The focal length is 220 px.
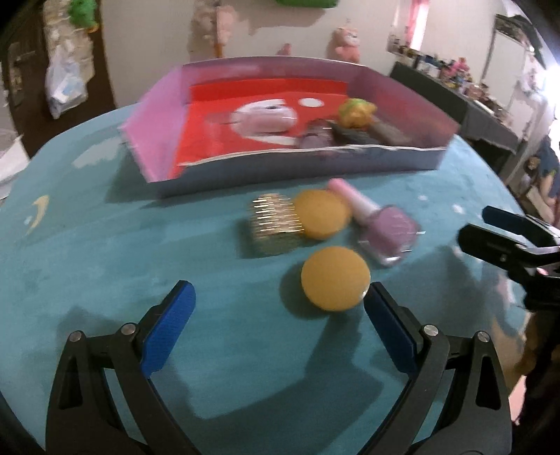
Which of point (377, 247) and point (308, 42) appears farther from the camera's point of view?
point (308, 42)

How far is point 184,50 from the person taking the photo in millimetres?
813

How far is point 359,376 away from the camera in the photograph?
0.089 meters

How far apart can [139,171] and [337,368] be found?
22.8cm

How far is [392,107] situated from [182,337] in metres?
0.367

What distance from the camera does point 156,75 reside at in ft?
2.874

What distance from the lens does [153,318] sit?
71mm

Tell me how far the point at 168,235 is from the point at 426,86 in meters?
1.433

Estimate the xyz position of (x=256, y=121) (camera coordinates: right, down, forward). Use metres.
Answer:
(-0.023, -0.105, 0.206)

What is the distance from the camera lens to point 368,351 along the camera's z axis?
3.83 inches

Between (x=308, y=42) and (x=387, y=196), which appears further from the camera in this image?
(x=308, y=42)

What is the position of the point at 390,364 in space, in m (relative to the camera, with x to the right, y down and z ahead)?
(0.064, 0.080, 0.092)

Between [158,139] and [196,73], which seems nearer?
[158,139]

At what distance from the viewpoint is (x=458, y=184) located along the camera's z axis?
0.662 feet

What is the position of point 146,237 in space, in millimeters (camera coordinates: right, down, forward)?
(-94, 10, 134)

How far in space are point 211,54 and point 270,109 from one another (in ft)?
3.625

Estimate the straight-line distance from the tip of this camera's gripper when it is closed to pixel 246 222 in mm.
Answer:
44

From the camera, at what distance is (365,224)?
5.56 inches

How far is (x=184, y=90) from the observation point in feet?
0.845

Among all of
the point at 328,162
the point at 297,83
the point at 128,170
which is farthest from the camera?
the point at 297,83

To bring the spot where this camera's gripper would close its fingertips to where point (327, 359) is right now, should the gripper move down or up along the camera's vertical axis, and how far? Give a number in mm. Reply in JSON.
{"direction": "down", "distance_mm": 37}

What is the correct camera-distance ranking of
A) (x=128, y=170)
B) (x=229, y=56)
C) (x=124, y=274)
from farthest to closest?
(x=229, y=56) > (x=128, y=170) > (x=124, y=274)

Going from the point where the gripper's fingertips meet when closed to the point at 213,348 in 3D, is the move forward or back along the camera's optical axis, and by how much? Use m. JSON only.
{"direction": "back", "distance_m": 0.035}

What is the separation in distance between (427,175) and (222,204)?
22.4cm

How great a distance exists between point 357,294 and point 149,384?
0.103m

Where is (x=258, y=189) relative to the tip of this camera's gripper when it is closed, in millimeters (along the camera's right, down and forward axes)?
(-15, -61, 35)

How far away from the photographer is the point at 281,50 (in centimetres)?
94.0
